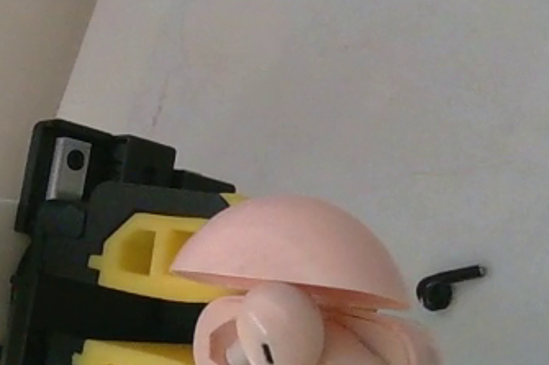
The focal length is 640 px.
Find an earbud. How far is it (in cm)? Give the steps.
Position in the image: (279, 324)
Edge pixels: (236, 320), (322, 345)
Apparent size = sqrt((322 - 236)**2 + (345 - 320)**2) = 90 px
True size ~ 1.5 cm
Distance = focal length * true size / apparent size = 640 * 1.5 / 90 = 10.7 cm
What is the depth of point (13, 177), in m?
0.788
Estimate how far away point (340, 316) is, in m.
0.114
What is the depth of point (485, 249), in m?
0.291
